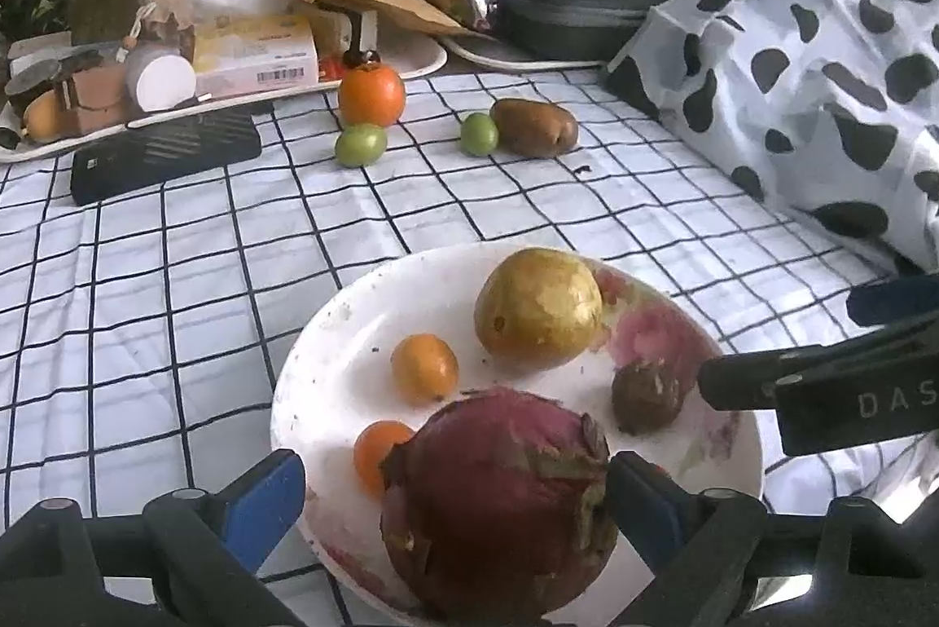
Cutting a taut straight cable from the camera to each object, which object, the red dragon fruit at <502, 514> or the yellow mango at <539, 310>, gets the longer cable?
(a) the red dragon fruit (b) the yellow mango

b

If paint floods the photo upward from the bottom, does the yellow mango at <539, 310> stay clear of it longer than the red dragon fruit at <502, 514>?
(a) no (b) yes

b

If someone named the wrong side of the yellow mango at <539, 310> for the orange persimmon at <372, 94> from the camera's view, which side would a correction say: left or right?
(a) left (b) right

a

